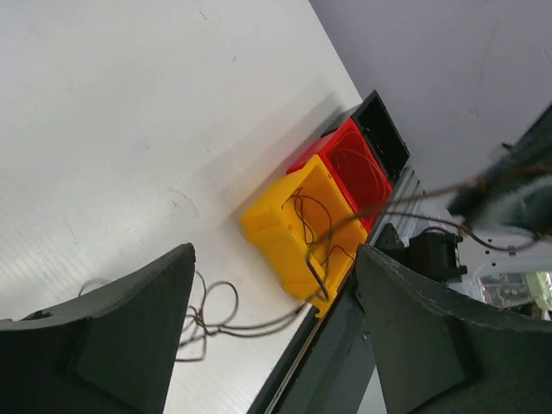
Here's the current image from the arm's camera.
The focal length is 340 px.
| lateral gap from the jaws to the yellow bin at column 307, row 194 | 4.3 cm right |
